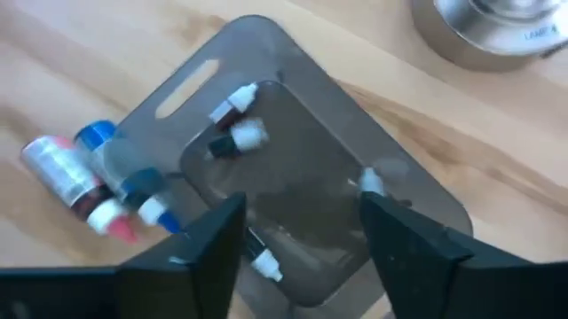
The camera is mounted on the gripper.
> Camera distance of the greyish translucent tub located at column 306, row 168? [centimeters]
24.7cm
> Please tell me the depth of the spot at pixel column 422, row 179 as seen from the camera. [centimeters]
23.8cm
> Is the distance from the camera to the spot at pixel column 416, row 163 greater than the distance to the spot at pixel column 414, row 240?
yes
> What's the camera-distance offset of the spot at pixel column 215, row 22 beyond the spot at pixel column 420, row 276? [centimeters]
19.3cm
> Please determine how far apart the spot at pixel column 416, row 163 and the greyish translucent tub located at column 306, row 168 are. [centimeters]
9.2cm
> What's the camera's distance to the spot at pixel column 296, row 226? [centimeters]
24.3cm
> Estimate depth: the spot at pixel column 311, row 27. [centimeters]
25.8cm
